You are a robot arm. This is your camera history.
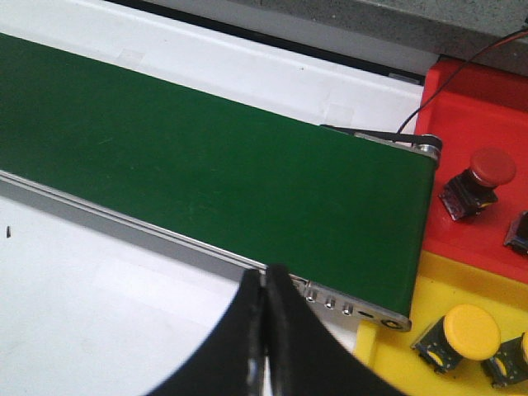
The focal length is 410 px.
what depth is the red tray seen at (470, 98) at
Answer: 493 mm
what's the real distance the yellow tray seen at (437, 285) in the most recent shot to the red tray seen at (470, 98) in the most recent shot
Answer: 246 mm
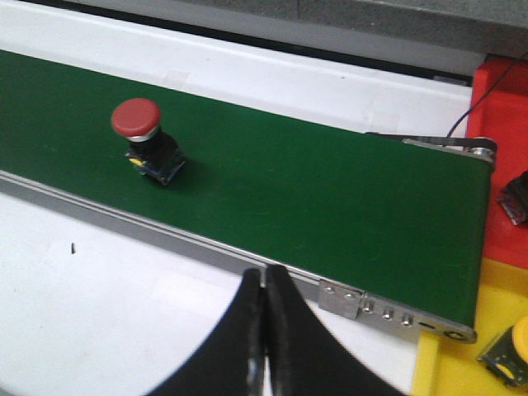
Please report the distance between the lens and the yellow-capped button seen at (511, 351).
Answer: 292 mm
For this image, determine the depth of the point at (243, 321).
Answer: 83 mm
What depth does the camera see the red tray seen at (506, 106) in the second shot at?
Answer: 467 mm
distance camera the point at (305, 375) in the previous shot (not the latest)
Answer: 64 mm
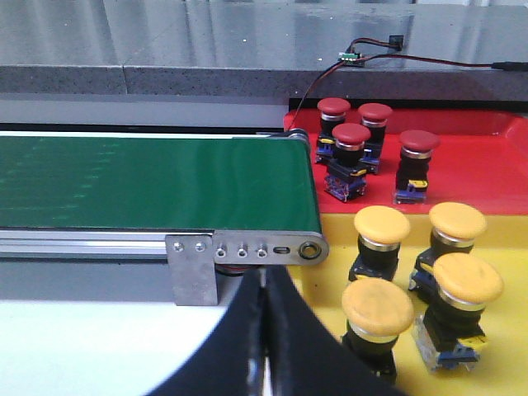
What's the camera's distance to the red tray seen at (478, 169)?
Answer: 498 mm
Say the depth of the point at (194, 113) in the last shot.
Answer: 585 mm
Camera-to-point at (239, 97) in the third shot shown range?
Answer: 565 mm
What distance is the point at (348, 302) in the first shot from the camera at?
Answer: 304 mm
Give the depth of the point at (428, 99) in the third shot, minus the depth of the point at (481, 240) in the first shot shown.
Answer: 169 mm
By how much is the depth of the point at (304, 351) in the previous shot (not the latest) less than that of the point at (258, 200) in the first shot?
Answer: 272 mm
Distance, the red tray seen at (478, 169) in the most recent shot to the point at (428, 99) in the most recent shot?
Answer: 127 mm
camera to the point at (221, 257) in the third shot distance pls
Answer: 286 mm
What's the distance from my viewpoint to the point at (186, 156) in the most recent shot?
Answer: 380 mm
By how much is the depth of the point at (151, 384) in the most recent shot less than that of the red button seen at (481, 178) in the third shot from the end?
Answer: 91 mm
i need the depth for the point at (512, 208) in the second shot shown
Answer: 385 mm
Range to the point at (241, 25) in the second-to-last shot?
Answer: 553 mm
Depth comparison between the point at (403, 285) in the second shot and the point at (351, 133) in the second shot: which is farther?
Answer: The point at (351, 133) in the second shot
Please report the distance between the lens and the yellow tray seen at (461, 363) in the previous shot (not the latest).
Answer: 331 mm
